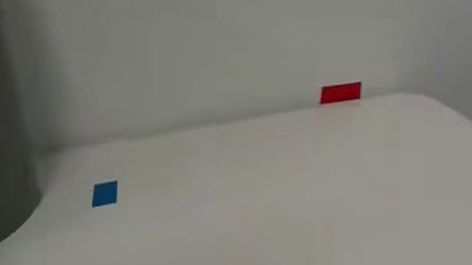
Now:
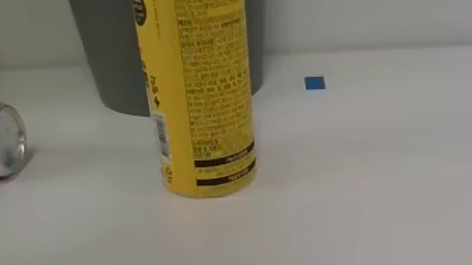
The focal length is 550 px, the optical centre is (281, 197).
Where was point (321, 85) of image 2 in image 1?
[114, 197]
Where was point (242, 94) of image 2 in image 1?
out of view
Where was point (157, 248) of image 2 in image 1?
out of view
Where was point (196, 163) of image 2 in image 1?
out of view
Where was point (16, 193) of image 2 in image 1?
out of view
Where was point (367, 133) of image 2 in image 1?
out of view
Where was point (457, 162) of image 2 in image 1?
out of view
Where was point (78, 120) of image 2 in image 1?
out of view
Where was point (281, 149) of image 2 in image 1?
out of view
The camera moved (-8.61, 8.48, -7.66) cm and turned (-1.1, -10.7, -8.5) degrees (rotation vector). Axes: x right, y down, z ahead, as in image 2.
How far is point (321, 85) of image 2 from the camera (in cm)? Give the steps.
In image 1: (114, 197)
Lens distortion: small
Without the rotation = (114, 197) rotated by (1.1, 10.7, 8.5) degrees = (223, 170)
Parallax in x = 223 − 321 = -98 px
Pixels from centre = 223 − 281 = -58 px
Depth = (focal length × move right − pixels from centre × move ahead) / parallax = (550 × (-8.61) − (-58) × (-7.66)) / (-98) = (-4735.5 − 444.28) / (-98) = -5179.78 / (-98) = 52.9 cm
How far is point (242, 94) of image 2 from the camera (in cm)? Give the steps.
In image 1: out of view, so can't triangulate
Estimated depth ≈ 32.7 cm
